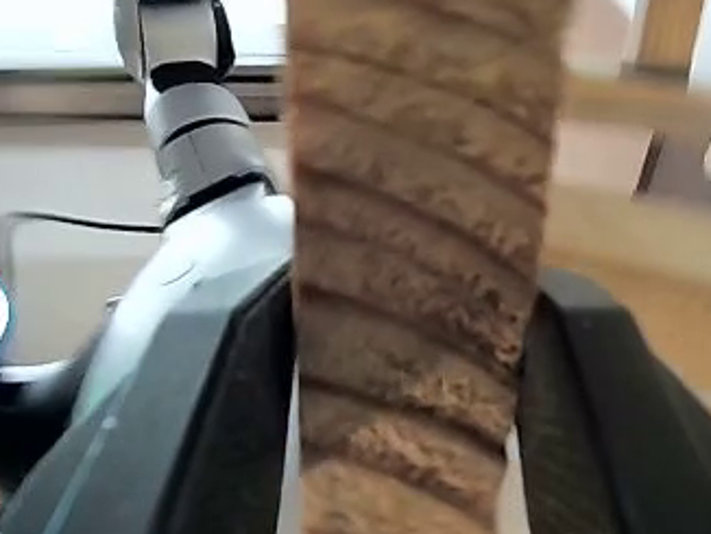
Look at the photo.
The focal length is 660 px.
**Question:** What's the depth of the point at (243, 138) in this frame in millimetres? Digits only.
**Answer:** 378

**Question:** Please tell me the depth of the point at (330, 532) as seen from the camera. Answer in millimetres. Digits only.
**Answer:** 97

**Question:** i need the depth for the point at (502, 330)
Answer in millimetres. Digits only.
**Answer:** 83

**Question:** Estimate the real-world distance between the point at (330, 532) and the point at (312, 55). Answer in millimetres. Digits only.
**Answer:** 66

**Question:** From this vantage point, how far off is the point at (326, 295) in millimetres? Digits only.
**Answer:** 85

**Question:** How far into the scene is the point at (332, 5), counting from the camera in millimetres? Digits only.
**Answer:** 77

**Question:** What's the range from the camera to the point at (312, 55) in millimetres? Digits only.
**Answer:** 78

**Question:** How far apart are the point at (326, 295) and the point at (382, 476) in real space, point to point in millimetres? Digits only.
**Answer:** 27

